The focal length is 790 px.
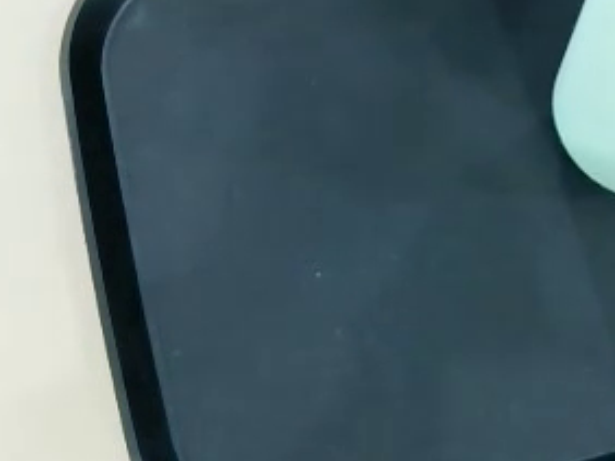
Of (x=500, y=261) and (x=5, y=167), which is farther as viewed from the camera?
(x=5, y=167)

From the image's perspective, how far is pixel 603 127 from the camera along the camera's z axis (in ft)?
0.794

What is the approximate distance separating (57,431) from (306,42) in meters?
0.185

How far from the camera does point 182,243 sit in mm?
303

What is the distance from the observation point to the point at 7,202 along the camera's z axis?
32.1 centimetres

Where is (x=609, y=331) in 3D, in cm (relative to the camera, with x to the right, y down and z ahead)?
(11.3, 3.6, 27.8)

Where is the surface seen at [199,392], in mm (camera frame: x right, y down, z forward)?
(-41, 60, 291)

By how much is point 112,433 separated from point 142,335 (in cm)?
4.1

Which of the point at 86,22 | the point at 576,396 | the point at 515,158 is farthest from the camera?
the point at 86,22

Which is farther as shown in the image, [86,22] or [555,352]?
[86,22]

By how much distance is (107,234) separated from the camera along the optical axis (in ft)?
0.982

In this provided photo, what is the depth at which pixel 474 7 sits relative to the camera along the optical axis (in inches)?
12.26

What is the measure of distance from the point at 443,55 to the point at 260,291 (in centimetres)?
11.8

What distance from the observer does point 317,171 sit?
30.4cm

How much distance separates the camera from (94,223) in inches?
11.71

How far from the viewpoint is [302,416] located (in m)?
0.285

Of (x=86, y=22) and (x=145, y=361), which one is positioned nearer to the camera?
(x=145, y=361)

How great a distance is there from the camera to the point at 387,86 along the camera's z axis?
308 mm

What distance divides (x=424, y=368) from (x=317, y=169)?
86 mm

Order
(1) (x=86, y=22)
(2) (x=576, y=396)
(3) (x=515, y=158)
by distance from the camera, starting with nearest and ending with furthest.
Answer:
(2) (x=576, y=396) → (3) (x=515, y=158) → (1) (x=86, y=22)

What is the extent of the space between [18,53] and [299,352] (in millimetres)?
185

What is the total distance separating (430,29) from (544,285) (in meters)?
0.112

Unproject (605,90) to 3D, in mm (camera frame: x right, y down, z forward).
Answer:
(87, -42, 219)
